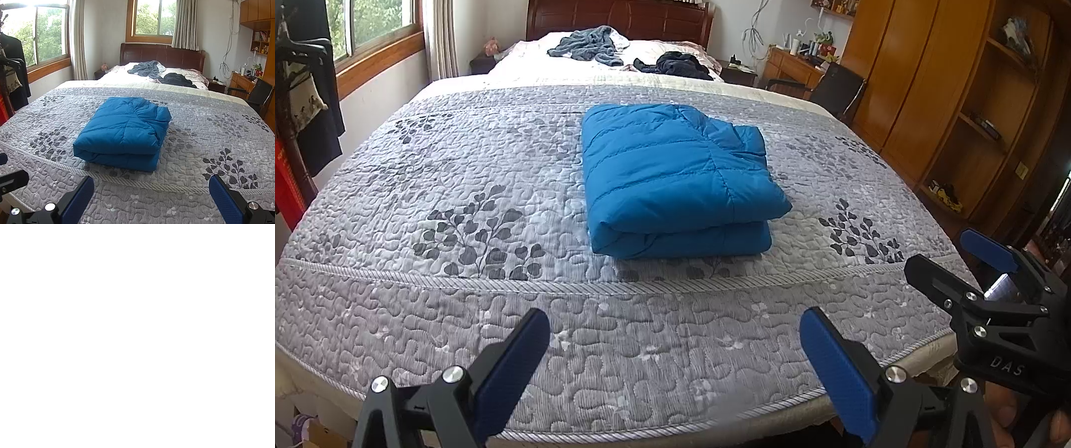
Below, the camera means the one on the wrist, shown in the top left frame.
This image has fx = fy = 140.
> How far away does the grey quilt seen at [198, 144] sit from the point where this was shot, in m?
0.423 m.
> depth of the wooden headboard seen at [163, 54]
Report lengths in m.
2.832 m.
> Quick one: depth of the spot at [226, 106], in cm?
69.6 cm.
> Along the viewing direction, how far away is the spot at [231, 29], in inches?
87.4 in.
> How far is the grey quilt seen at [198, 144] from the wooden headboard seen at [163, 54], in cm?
277.7 cm.
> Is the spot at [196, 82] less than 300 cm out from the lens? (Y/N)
Y.
